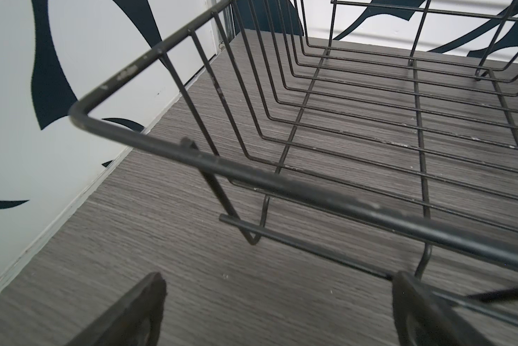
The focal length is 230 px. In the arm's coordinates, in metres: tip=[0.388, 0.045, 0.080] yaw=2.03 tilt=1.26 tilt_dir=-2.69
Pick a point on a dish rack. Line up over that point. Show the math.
Dish rack: pixel (474, 98)
Going straight down, the gripper lands at: (274, 323)
Offset right in the picture ≈ 0.238 m
Offset up in the picture ≈ 0.206 m
Picture right, in the arm's axes = (cos(yaw), sin(yaw)) = (cos(2.03), sin(2.03)) = (-0.443, 0.896)
Picture up, in the arm's axes = (-sin(yaw), cos(yaw)) = (-0.896, -0.443)
Move = offset right * picture right + offset up * picture up = 0.238 * (-0.443, 0.896) + 0.206 * (-0.896, -0.443) = (-0.290, 0.122) m
Goal = tip + move = (0.388, 0.045) + (-0.290, 0.122) = (0.098, 0.167) m
Distance to move = sqrt((-0.290)^2 + 0.122^2) = 0.315 m
Lined up before moving (within 0.02 m)? 0.315 >= 0.02, so no
